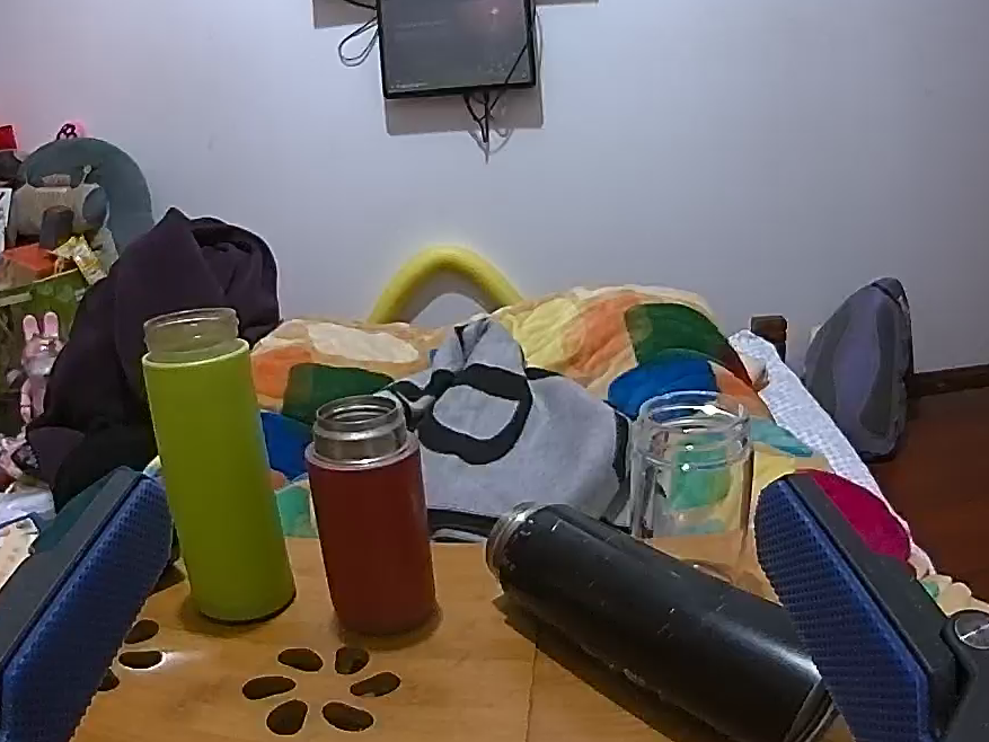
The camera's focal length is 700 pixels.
[request] Cropping in from just one edge, from which edge, top or bottom, would the tall green cup near (215, 467) survive longer than the black cup near (659, 632)?
[reply] bottom
[request] Suppose the tall green cup near (215, 467) is pushed on its right side, camera view. Does it slide toward the black cup near (659, 632)?
[reply] no
[request] If a spotlight sweeping sideways lit the black cup near (659, 632) first and then the tall green cup near (215, 467), which way was it moving, left or right?
[reply] left
[request] If y coordinates were measured upward from the bottom edge of the photo, which of the black cup near (659, 632) or the tall green cup near (215, 467) would have the smaller y?
[reply] the black cup
